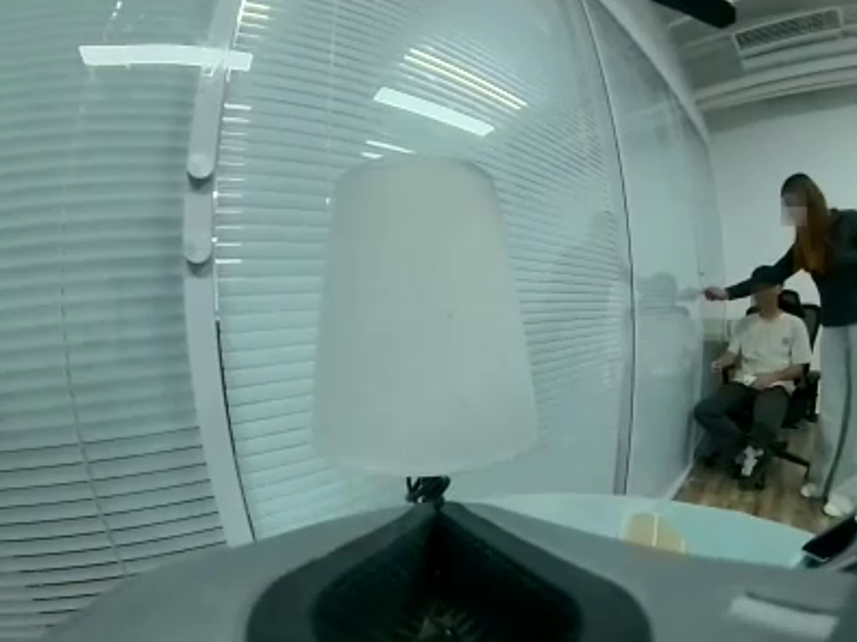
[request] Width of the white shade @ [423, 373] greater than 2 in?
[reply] Yep
